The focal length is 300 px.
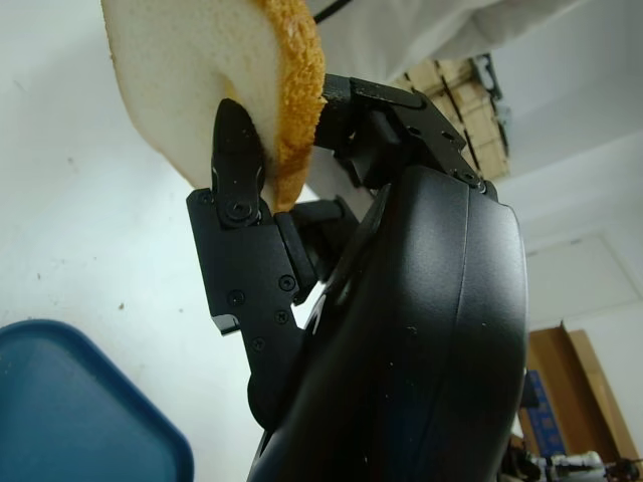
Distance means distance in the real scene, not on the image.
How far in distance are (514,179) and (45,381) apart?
3.363 m

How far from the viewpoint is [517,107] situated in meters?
2.729

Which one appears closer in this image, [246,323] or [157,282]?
[246,323]

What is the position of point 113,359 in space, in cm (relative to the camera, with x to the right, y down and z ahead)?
(-13.7, 8.7, 20.8)

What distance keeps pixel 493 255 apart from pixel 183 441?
0.817 feet

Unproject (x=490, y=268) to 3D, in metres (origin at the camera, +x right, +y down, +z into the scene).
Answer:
(0.039, 0.007, 0.065)

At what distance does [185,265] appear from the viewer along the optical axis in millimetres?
286

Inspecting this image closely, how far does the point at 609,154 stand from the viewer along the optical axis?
8.321 feet

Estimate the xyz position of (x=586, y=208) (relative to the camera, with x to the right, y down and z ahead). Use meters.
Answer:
(2.654, -0.262, 2.864)

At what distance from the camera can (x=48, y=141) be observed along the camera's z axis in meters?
0.218

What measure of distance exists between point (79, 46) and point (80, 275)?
0.686ft

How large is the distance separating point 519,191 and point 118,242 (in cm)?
342.8

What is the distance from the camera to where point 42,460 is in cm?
15.7

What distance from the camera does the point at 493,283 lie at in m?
0.063

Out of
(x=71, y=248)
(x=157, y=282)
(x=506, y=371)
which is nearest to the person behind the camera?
(x=506, y=371)

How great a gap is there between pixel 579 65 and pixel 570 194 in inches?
43.84

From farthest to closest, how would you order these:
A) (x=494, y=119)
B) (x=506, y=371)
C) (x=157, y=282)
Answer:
(x=494, y=119) → (x=157, y=282) → (x=506, y=371)

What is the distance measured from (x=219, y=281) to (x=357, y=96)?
7.7cm

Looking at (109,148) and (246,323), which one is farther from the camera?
(109,148)

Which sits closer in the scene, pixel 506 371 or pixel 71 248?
pixel 506 371

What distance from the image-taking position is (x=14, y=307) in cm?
17.3

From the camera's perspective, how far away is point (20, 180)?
7.70 inches

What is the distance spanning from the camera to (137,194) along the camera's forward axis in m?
0.266
